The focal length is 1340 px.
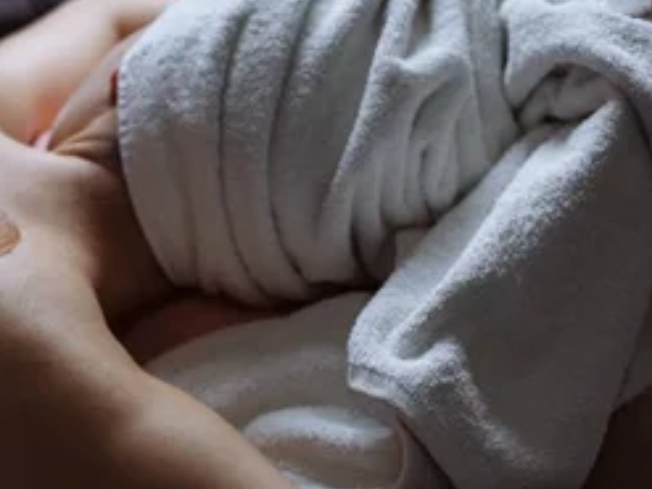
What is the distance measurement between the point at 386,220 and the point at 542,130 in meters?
0.12

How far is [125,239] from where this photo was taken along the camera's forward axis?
939 mm

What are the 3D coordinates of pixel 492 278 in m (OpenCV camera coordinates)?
(0.10, 0.02, 0.83)

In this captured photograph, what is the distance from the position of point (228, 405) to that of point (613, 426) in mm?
256

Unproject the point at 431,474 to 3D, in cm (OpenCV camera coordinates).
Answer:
(6, 14, 82)

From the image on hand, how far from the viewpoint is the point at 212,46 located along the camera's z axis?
92cm

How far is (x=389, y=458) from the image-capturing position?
2.76 feet

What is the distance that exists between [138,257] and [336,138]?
6.5 inches

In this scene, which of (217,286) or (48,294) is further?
(217,286)

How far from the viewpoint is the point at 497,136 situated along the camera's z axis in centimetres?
93

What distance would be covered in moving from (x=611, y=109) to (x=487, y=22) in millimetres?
120

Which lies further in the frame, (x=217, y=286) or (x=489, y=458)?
(x=217, y=286)

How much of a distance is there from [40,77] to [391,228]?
320mm

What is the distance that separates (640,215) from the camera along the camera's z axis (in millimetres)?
858

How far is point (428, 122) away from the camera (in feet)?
2.98

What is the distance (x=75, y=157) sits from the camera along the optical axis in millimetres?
947

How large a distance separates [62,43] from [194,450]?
459mm

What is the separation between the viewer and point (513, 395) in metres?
0.83

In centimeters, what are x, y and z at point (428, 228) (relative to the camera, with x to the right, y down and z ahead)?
(7, -1, 93)

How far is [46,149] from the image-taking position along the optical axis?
1009mm
